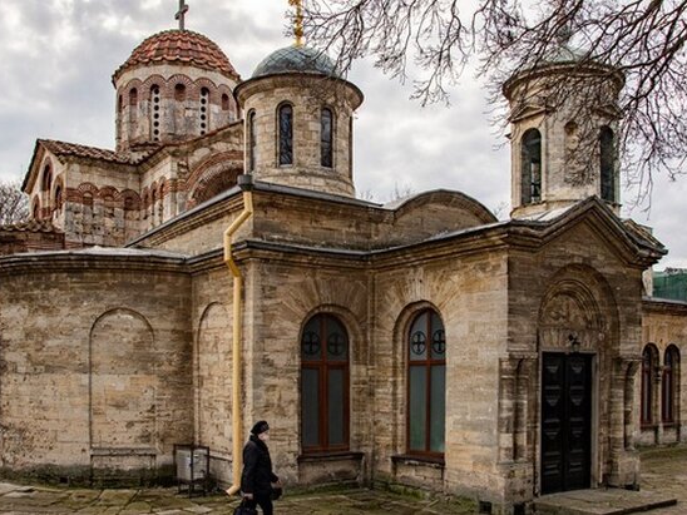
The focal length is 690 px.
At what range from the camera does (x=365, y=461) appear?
35.8ft

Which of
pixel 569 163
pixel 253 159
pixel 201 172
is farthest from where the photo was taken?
pixel 201 172

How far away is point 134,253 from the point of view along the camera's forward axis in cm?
1177

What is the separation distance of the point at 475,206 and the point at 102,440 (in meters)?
7.97

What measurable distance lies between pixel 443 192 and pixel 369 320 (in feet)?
10.5

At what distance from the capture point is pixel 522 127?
15.8 metres

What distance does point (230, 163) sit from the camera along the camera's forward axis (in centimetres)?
1922

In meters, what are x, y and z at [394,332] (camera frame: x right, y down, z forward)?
(0.81, 1.19, 10.93)

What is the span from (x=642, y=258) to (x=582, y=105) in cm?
470

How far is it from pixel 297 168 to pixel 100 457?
6466mm

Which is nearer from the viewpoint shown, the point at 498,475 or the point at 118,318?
the point at 498,475

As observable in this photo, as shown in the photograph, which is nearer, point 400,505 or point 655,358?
point 400,505

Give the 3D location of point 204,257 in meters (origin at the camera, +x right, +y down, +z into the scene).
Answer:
(-2.28, 0.00, 11.42)

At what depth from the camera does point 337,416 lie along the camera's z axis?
1106 cm

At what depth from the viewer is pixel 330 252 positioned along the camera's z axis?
425 inches

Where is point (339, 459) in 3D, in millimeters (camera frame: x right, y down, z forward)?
(-67, 3124, 10684)

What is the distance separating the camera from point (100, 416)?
11.4 m

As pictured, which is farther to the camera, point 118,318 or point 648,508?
point 118,318

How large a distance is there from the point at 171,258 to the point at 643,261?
25.4ft

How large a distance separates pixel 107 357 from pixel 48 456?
6.03ft

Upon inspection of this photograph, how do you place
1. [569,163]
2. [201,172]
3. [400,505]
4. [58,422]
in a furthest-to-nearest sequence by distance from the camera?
1. [201,172]
2. [58,422]
3. [400,505]
4. [569,163]

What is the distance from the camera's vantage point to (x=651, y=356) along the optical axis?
1682 cm

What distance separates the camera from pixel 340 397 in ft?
36.5
